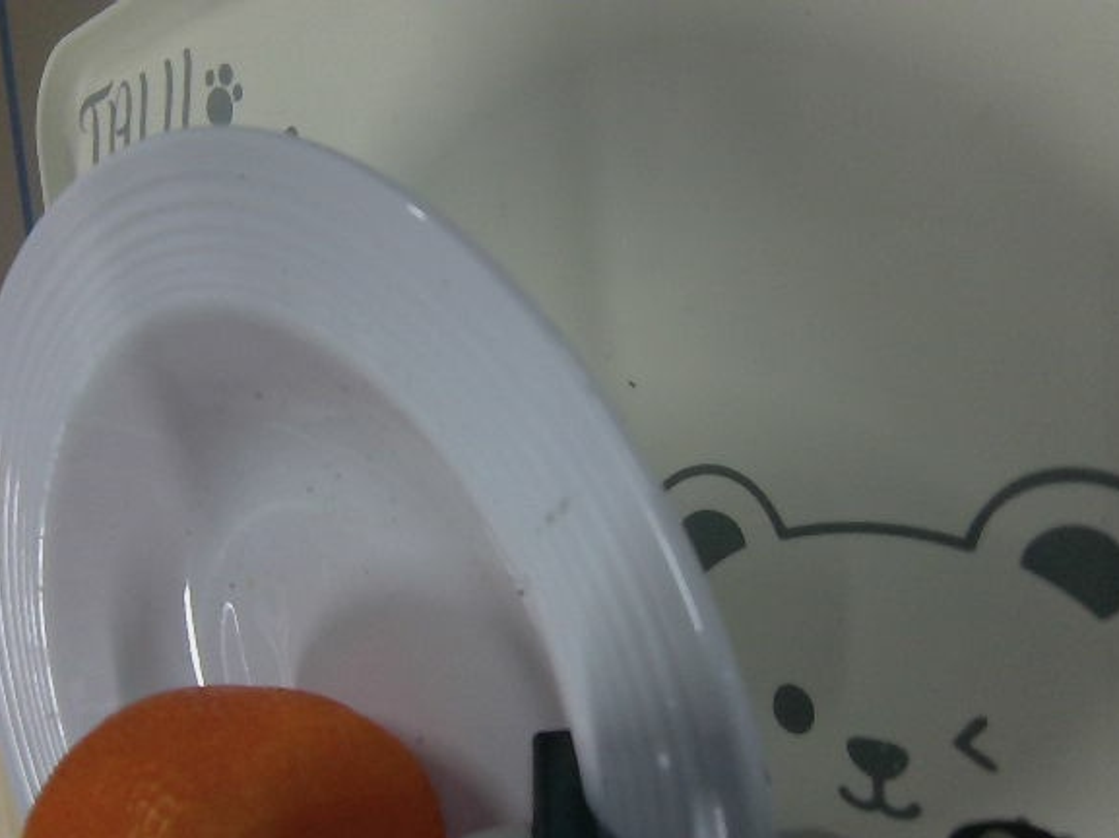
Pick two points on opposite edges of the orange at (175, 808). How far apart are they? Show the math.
Physical size ≈ 7.2 cm
Endpoints: (33, 808), (437, 808)
Apparent size = 437 − 33 = 404 px
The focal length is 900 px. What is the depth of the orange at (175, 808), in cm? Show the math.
Distance = focal length × physical size / apparent size = 900 × 7.2 / 404 = 16.0 cm
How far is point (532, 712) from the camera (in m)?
0.165
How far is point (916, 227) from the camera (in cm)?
16.3
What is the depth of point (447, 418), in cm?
13.1
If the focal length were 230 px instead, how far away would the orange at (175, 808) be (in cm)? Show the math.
Distance = focal length × physical size / apparent size = 230 × 7.2 / 404 = 4.1 cm
